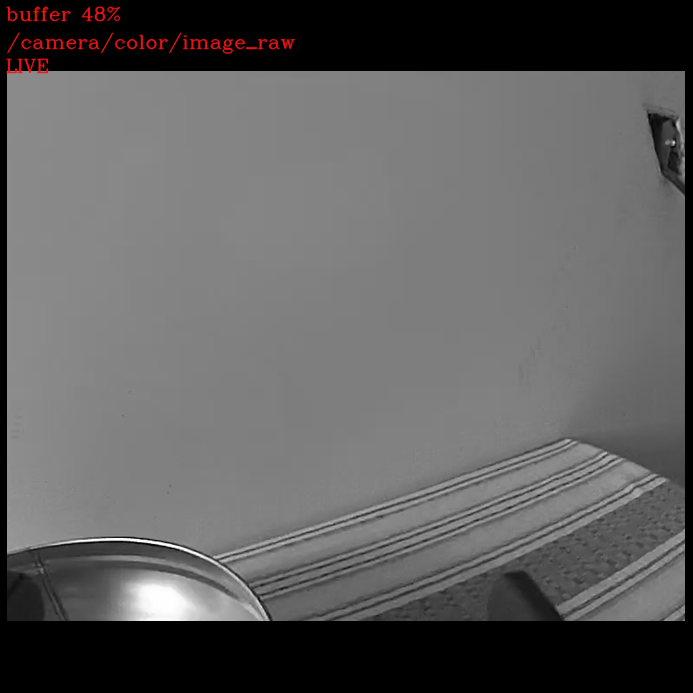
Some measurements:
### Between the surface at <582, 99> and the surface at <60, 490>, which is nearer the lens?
Should be the surface at <60, 490>.

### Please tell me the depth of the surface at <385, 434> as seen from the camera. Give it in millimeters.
Around 403 mm.

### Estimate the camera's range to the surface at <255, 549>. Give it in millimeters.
Maybe 363 mm.

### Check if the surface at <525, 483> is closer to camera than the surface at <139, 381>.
No.

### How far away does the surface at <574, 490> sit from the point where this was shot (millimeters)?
Estimated at 369 mm.

